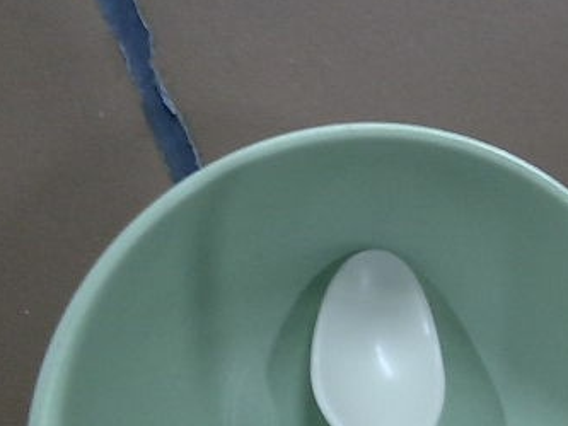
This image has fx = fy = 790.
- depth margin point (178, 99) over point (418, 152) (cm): 4.7
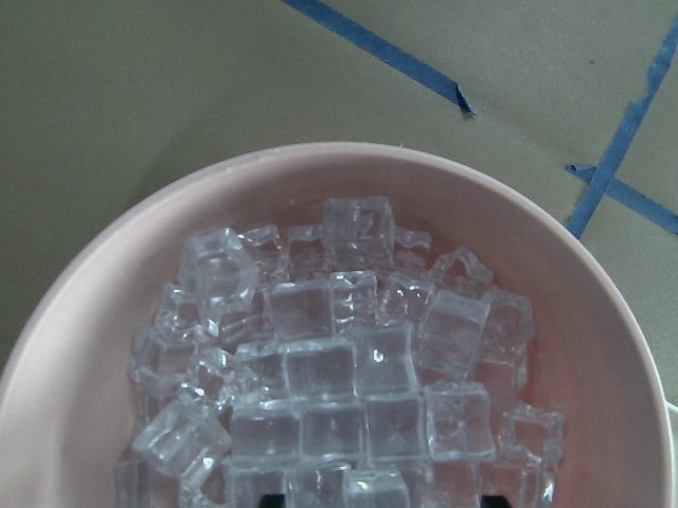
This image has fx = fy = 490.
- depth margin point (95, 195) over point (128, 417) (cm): 4.3
